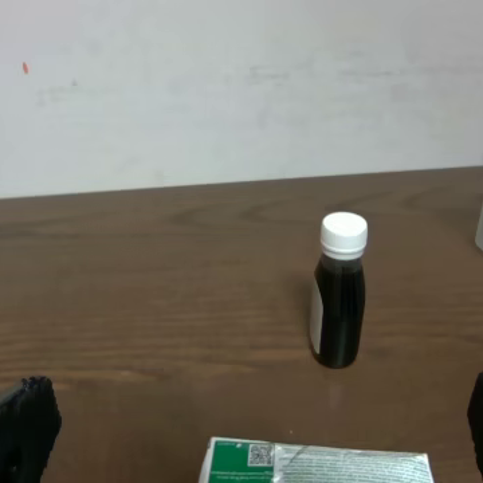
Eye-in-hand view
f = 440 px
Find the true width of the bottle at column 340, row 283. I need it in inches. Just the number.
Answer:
1.4
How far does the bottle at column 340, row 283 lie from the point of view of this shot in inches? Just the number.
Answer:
11.4
